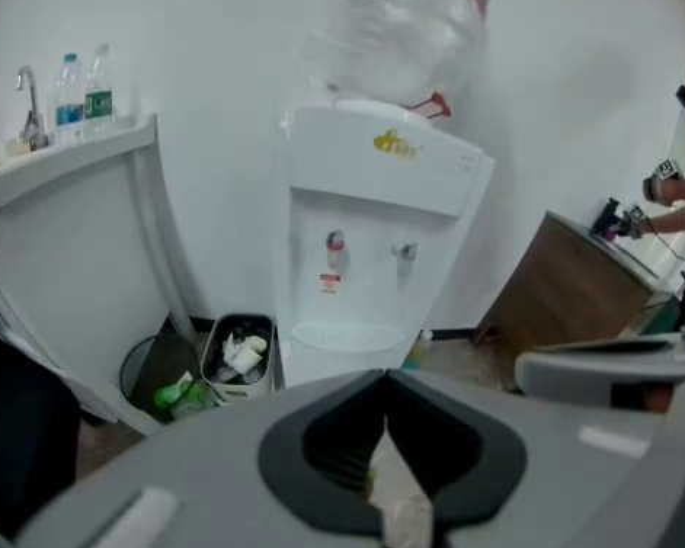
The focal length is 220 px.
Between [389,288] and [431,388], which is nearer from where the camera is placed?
[431,388]

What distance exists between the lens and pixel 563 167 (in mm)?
448

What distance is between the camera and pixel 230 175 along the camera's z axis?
1.557 feet

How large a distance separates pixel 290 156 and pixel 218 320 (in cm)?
63.1

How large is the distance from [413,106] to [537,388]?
340mm

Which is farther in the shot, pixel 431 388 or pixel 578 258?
pixel 578 258

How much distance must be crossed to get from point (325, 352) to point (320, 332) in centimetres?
5.3

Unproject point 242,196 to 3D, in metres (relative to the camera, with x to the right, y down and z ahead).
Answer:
(-0.249, -0.185, 0.508)

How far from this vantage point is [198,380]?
1.760 ft

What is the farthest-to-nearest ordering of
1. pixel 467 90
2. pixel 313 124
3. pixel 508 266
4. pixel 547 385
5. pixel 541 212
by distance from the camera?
1. pixel 508 266
2. pixel 541 212
3. pixel 467 90
4. pixel 313 124
5. pixel 547 385

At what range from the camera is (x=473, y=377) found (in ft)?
2.696

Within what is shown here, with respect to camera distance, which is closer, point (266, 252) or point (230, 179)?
point (230, 179)

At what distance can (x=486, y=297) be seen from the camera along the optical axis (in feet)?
2.614

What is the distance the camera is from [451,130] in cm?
43.0

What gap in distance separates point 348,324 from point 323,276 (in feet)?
0.426

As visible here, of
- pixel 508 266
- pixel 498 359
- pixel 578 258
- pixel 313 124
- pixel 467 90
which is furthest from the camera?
pixel 498 359

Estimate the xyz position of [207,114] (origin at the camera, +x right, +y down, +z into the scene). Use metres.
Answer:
(-0.310, -0.342, 0.386)

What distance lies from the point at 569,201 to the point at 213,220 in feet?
3.843

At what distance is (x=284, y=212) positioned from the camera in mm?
284

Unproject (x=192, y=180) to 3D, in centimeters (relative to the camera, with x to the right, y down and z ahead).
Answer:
(-37.6, -22.2, 47.6)

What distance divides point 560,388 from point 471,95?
0.603 meters

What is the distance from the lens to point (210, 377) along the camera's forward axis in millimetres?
567

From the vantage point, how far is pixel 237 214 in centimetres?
53.6
